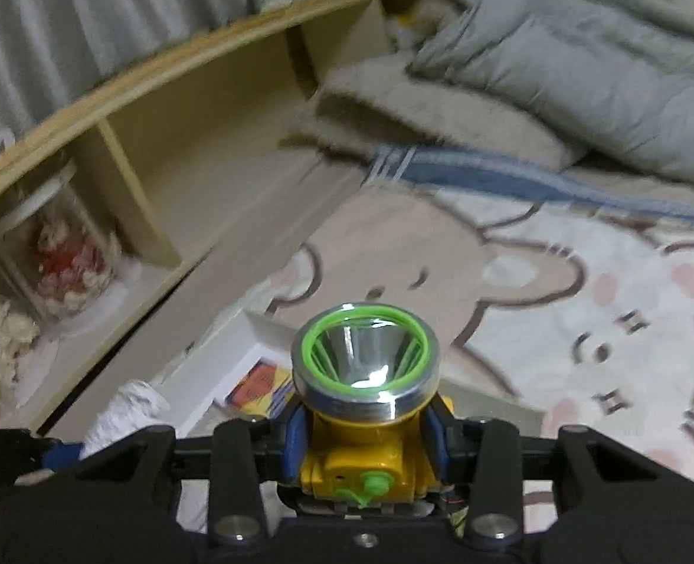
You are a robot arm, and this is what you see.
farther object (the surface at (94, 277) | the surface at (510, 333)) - The surface at (94, 277).
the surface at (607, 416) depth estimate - 32.0 cm.
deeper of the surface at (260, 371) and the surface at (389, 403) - The surface at (260, 371).
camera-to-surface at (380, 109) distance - 67.0 cm.
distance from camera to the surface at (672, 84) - 52.3 cm.
